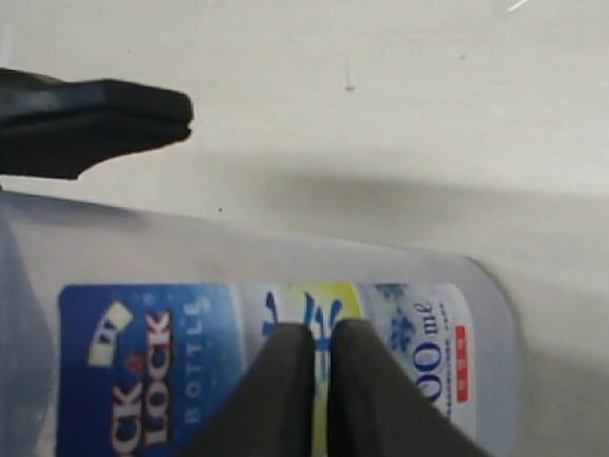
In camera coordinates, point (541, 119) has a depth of 18.7 centimeters.
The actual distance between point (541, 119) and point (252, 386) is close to 12.4 centimeters.
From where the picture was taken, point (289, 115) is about 26.0 centimeters away.
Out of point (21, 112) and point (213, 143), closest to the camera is point (21, 112).
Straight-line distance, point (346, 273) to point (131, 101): 6.0 centimeters.
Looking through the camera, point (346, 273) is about 15.3 centimeters away.
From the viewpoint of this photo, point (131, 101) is 11.5 centimeters away.
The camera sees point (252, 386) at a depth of 9.3 centimeters.
